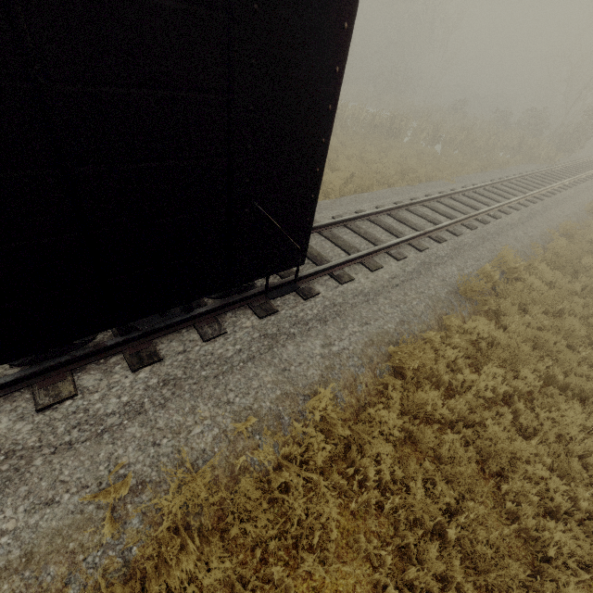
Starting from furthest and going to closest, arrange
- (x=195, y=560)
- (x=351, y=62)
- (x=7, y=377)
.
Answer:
1. (x=351, y=62)
2. (x=7, y=377)
3. (x=195, y=560)

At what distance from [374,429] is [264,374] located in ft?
5.94

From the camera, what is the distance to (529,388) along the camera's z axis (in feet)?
17.7

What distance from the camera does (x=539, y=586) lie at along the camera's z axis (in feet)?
10.9

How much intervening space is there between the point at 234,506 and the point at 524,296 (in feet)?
26.6

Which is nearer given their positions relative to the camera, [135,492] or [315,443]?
[135,492]

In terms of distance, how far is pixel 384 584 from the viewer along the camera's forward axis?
129 inches

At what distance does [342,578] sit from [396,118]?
25.4 metres

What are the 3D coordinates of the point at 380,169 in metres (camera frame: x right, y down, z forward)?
(4.03, -6.13, 14.27)

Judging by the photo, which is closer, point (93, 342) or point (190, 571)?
point (190, 571)

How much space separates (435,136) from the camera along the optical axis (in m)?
21.8

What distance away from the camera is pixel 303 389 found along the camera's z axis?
14.8 ft

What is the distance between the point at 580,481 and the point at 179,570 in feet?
18.8

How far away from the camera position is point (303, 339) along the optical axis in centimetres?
522

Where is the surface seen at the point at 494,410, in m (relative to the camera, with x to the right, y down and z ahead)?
(3.34, 1.92, 5.01)

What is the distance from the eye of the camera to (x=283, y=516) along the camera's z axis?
3664 millimetres

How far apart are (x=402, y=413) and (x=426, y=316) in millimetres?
2298

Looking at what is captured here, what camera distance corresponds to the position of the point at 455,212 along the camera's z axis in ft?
35.5

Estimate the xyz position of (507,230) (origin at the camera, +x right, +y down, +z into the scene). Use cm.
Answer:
(756, -238, 1063)

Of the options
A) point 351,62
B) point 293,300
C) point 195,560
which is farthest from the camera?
point 351,62

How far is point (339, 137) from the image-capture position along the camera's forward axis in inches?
695

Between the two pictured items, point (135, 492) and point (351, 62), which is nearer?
point (135, 492)
